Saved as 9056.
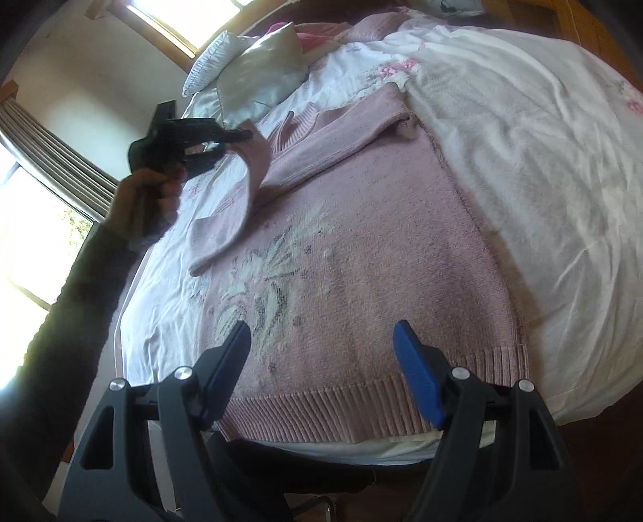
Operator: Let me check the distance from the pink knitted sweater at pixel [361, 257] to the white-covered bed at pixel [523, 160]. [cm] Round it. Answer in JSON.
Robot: {"value_cm": 21}
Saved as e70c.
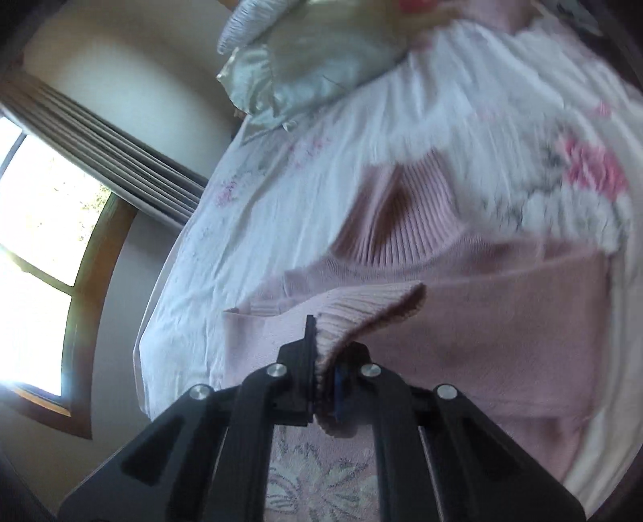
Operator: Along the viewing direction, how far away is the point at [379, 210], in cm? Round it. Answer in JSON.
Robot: {"value_cm": 30}
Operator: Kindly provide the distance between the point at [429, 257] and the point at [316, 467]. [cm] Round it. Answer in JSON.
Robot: {"value_cm": 30}
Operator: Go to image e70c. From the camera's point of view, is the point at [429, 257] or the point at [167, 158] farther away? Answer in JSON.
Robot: {"value": "point at [167, 158]"}
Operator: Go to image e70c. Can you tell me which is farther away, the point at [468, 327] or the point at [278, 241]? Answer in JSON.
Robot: {"value": "point at [278, 241]"}
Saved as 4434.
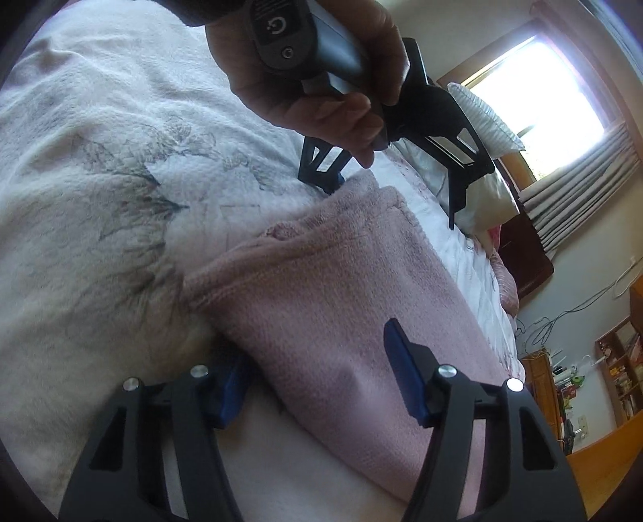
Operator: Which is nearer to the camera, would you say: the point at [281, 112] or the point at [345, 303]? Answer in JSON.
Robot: {"value": "point at [281, 112]"}
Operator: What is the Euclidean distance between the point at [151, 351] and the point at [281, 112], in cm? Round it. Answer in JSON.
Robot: {"value_cm": 11}
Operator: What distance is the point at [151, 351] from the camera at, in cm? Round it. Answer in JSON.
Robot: {"value_cm": 7}
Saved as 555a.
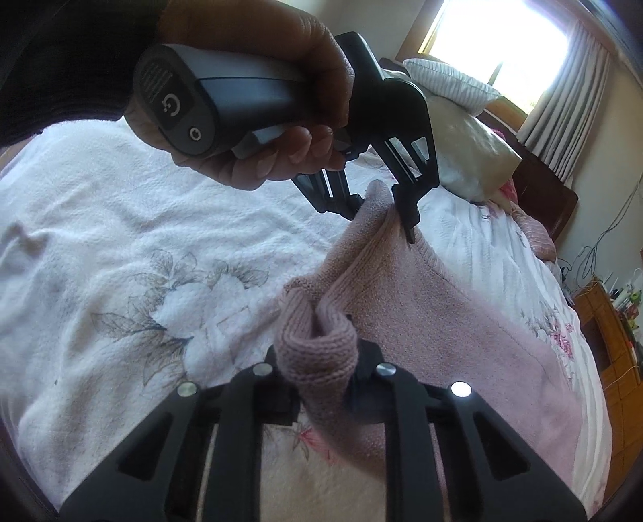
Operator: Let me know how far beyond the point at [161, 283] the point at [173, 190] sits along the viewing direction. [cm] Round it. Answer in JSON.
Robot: {"value_cm": 7}
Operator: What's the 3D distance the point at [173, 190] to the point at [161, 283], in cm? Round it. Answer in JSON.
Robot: {"value_cm": 12}
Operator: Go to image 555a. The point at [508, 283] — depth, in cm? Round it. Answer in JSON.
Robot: {"value_cm": 37}
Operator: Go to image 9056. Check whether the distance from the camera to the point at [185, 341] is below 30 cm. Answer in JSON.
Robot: {"value": false}
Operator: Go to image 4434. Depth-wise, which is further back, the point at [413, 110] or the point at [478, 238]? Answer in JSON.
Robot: {"value": "point at [478, 238]"}
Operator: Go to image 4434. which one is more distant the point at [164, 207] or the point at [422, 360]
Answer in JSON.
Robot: {"value": "point at [164, 207]"}
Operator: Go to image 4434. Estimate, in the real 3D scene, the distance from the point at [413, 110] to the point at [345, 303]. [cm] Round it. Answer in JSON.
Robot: {"value_cm": 15}
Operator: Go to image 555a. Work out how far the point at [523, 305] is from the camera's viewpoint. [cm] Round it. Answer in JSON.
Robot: {"value_cm": 34}
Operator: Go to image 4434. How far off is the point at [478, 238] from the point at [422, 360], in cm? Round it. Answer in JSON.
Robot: {"value_cm": 104}
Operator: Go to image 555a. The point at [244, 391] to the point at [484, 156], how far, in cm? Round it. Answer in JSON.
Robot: {"value_cm": 95}
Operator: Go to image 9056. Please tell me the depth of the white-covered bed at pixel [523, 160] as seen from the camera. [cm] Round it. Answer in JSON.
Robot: {"value_cm": 18}
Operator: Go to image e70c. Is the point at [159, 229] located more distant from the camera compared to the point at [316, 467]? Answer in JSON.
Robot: {"value": true}
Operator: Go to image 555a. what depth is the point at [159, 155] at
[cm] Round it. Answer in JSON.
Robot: {"value_cm": 25}
